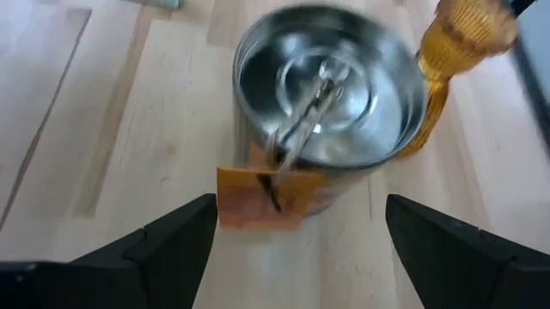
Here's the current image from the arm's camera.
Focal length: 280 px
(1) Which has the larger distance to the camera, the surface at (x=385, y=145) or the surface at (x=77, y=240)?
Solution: the surface at (x=77, y=240)
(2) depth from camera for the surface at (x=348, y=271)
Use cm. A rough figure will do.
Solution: 17 cm
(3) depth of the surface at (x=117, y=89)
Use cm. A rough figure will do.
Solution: 19 cm
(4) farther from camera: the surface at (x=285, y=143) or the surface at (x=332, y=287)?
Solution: the surface at (x=332, y=287)
